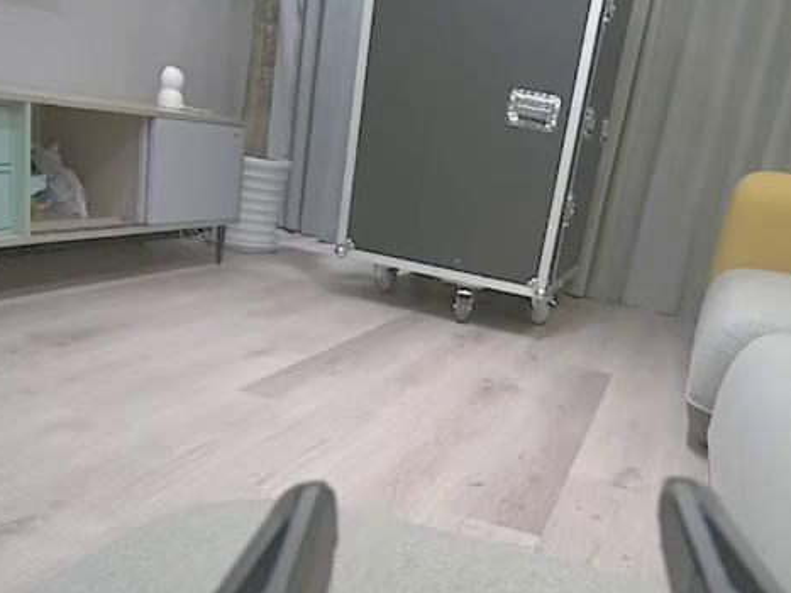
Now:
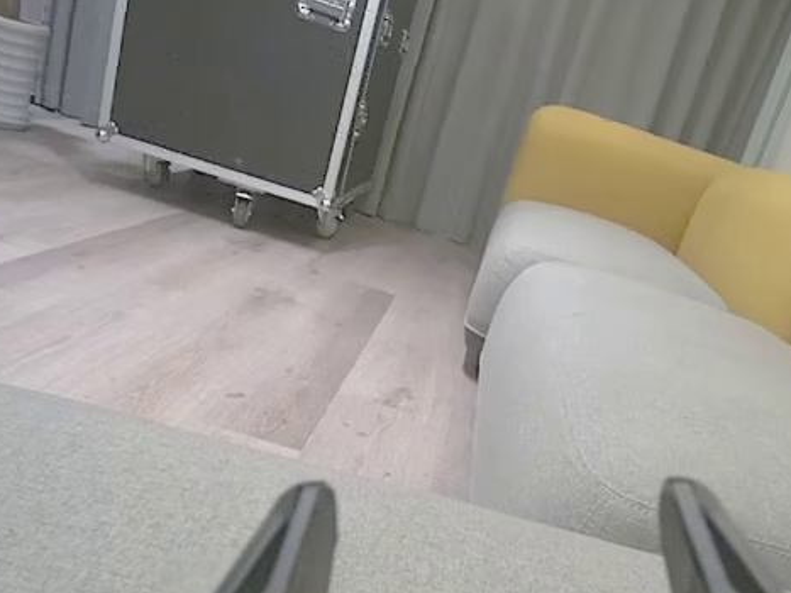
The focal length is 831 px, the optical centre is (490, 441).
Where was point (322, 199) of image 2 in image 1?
[537, 288]
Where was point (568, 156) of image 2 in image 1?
[777, 220]
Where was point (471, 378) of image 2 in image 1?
[699, 455]
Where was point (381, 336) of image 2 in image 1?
[604, 416]
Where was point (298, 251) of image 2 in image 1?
[516, 339]
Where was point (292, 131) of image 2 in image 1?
[507, 229]
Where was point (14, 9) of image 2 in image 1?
[263, 149]
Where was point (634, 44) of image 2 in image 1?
out of view
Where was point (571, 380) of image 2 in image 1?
out of view
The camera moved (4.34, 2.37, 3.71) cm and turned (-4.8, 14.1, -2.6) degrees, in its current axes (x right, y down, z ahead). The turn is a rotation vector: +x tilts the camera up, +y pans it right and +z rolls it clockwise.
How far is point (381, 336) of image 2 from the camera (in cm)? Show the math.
In image 1: (604, 416)
Lens distortion: small
Without the rotation = (604, 416) rotated by (4.8, -14.1, 2.6) degrees = (401, 346)
Shift in x = 401 − 381 = 20 px
Pixels from centre = 401 − 490 = -89 px
Depth = (focal length × move right − pixels from centre × move ahead) / shift = (831 × 4.34 − (-89) × 3.71) / 20 = (3606.54 − (-330.19)) / 20 = 3936.73 / 20 = 196.8 cm
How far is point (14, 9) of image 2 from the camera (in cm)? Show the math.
In image 1: (263, 149)
Lens distortion: too large to triangulate
Depth by eye ≈ 275.9 cm
